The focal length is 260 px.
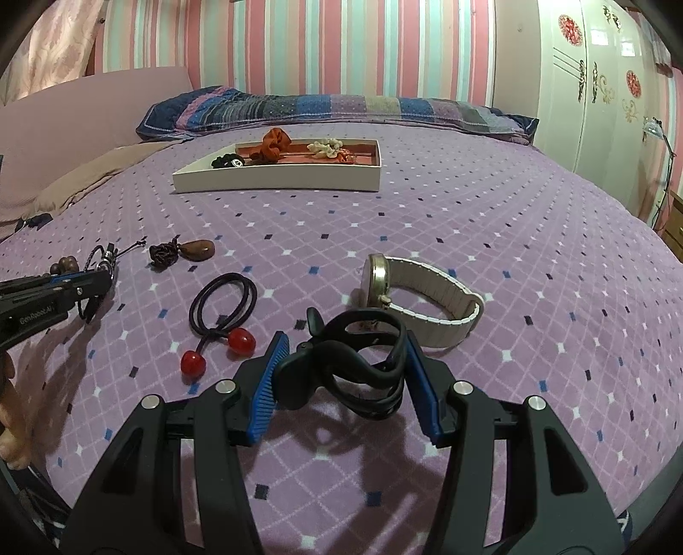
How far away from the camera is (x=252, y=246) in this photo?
229mm

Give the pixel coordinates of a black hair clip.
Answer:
(362, 363)

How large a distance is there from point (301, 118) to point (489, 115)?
3.449ft

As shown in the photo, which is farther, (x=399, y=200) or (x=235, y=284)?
(x=399, y=200)

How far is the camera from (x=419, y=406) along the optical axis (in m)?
0.078

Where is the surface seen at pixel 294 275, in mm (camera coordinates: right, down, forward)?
(-34, 3, 195)

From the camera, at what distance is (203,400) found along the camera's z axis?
0.064 meters

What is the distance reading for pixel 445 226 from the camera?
0.260m

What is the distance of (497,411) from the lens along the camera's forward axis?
63mm

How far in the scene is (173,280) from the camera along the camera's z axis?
190 mm

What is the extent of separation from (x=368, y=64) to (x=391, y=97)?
2.100 feet

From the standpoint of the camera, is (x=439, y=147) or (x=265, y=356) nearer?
(x=265, y=356)

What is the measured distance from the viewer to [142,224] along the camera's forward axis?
0.897 ft

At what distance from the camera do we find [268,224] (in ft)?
0.859

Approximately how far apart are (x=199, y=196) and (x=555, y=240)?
0.495m

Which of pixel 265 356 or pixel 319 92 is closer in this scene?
pixel 265 356

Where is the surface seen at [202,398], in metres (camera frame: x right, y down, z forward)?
(-0.041, 0.038, 0.064)

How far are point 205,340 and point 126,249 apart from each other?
0.618 feet
